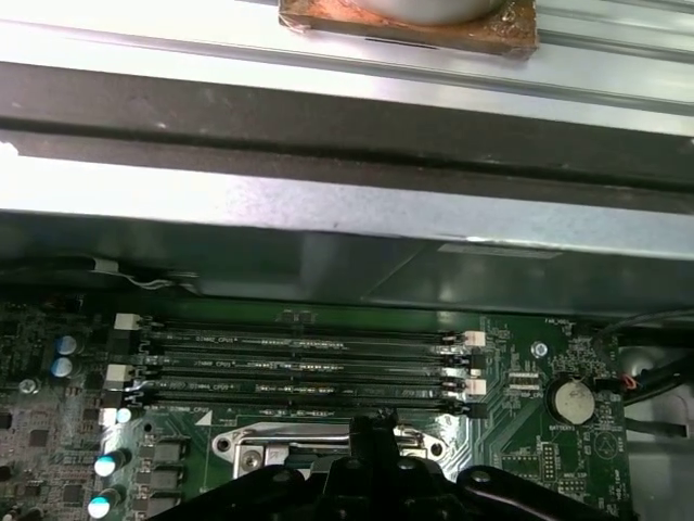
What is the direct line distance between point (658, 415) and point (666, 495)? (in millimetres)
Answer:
I get 39 millimetres.
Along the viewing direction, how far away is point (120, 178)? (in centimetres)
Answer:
It's about 5.2 centimetres away.
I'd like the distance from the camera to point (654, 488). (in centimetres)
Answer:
I'd estimate 22.0 centimetres.
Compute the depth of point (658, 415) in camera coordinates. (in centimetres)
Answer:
It's about 22.9 centimetres away.
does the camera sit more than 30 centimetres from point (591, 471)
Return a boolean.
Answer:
false
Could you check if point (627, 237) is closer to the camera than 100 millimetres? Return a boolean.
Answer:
true
